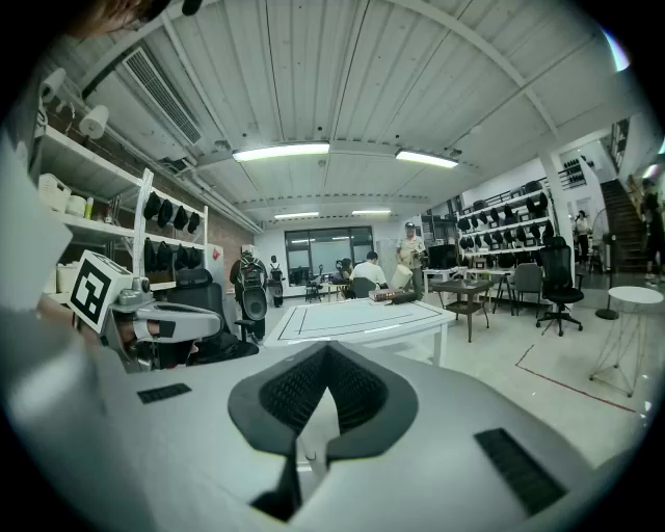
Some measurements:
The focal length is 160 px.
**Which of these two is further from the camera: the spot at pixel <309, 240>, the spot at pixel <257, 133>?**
the spot at pixel <309, 240>

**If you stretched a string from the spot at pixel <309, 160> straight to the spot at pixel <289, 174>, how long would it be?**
about 0.54m

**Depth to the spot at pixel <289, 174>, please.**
about 2.76m

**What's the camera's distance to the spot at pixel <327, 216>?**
about 4.54m

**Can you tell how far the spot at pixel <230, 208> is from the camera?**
about 2.94m

